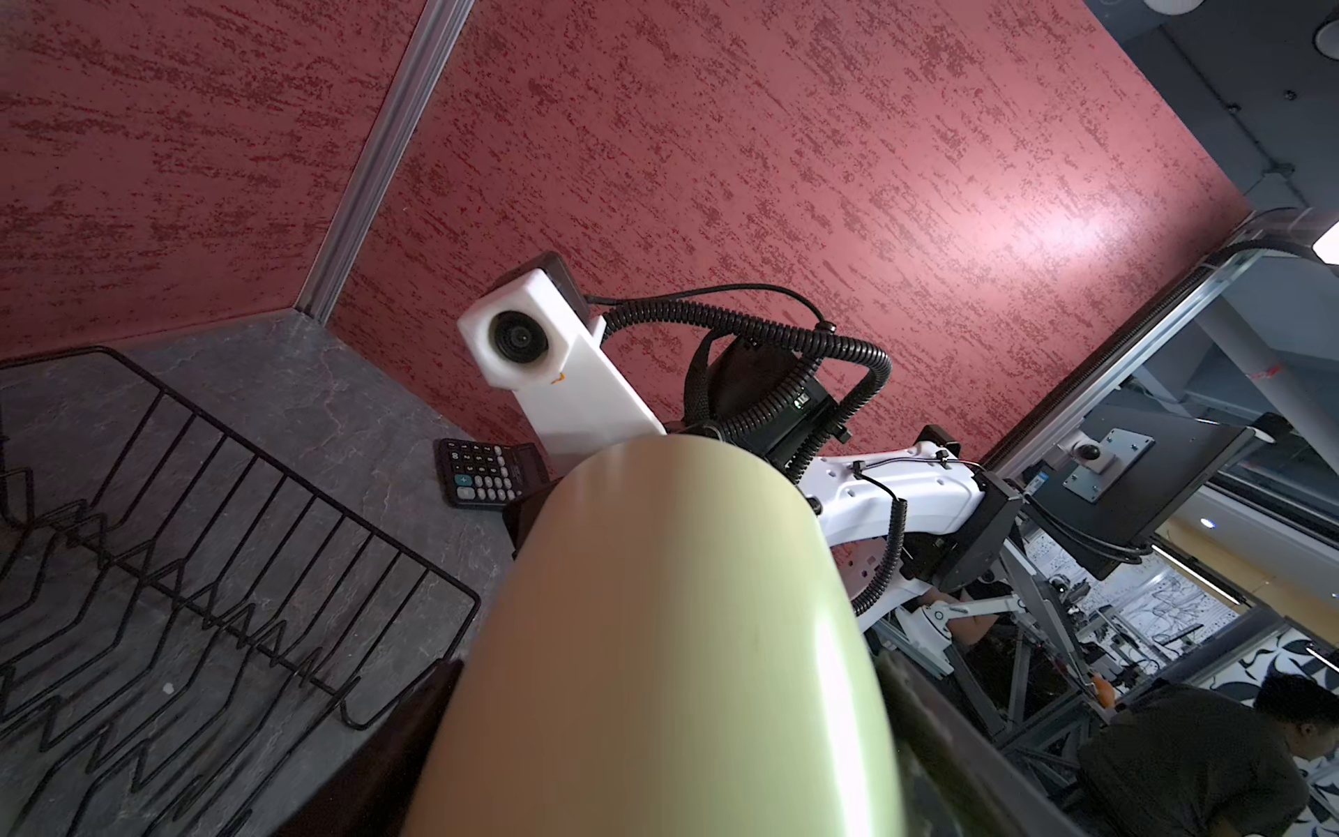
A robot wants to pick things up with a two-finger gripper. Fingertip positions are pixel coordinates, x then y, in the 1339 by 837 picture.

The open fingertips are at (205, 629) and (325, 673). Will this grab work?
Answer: Yes

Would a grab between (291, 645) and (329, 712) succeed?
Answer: No

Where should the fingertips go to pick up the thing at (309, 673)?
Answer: [[202, 627], [328, 674]]

